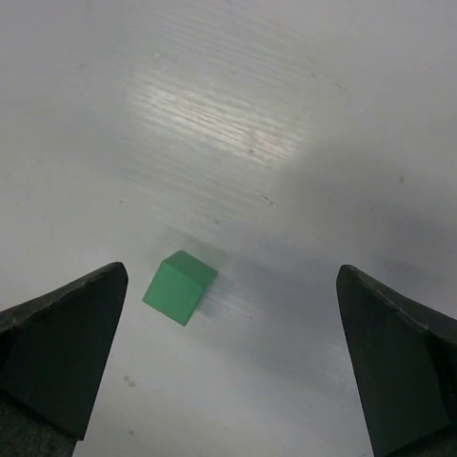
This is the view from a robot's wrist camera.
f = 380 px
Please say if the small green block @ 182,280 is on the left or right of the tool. Left, I think.
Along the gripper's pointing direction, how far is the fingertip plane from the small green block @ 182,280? About 31 mm.
